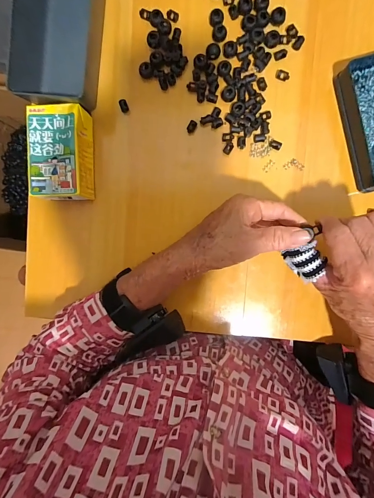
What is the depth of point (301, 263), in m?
0.259
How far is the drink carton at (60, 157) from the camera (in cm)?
32.9
